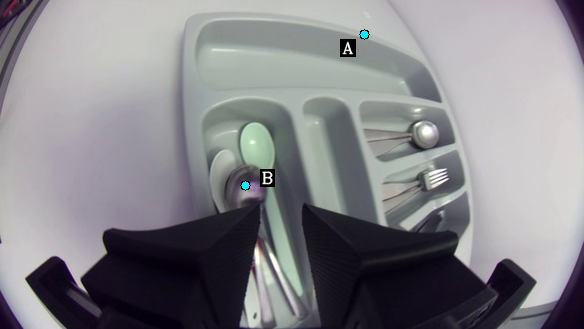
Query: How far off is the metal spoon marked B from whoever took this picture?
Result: 12.8 cm
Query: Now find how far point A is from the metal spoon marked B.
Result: 21.0 cm
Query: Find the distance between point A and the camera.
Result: 19.9 cm
